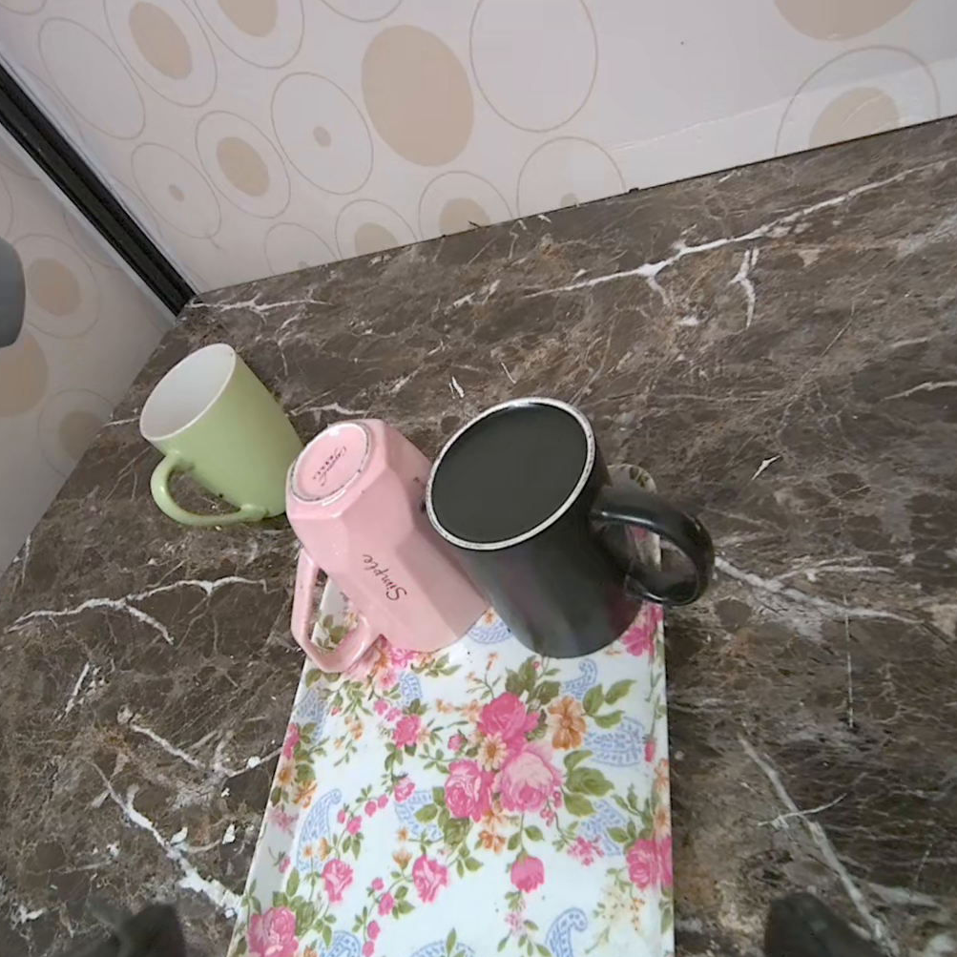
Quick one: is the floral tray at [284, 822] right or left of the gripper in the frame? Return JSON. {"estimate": "left"}
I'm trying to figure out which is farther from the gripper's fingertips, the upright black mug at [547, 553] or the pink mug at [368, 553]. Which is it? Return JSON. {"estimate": "pink mug"}
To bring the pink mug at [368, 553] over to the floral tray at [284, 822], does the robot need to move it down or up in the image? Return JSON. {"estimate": "down"}
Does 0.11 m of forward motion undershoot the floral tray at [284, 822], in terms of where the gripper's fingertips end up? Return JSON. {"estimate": true}
